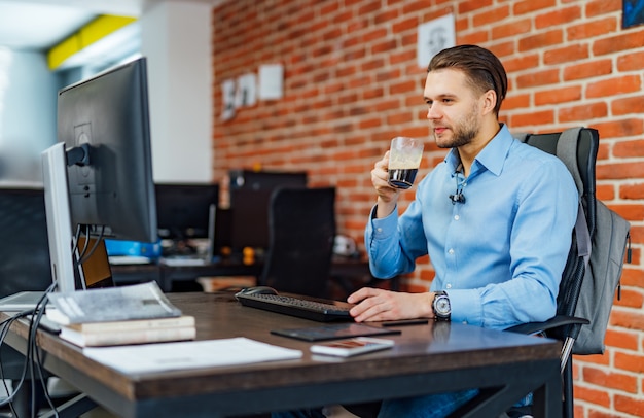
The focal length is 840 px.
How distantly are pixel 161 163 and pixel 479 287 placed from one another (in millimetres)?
4908

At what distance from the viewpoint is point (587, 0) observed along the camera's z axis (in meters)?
3.08

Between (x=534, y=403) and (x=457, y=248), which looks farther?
(x=457, y=248)

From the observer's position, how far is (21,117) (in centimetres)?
950

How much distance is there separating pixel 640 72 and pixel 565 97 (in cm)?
37

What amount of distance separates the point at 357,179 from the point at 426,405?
113 inches

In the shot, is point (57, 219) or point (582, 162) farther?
point (582, 162)

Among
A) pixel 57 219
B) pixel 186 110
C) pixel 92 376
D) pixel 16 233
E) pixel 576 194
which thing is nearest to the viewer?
pixel 92 376

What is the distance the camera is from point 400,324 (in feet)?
5.41

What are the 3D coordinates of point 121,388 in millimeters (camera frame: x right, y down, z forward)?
(-274, 246, 1156)

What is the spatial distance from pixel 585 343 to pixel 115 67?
49.2 inches

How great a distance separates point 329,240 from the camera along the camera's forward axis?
3.91 metres

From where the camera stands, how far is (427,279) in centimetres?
398

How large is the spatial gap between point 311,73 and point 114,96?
3.41m

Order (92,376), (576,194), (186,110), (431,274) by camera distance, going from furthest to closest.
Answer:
(186,110)
(431,274)
(576,194)
(92,376)

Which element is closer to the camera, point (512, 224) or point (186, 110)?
point (512, 224)

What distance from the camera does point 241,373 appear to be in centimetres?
118

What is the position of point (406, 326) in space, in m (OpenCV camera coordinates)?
(0.16, 0.23, 1.62)

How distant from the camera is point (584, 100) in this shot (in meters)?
3.10

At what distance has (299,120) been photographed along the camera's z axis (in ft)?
17.0

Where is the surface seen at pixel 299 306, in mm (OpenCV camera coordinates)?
(-46, 201, 1741)

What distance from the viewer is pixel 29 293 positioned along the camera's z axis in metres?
2.18

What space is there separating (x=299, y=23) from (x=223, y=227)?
1.58 meters
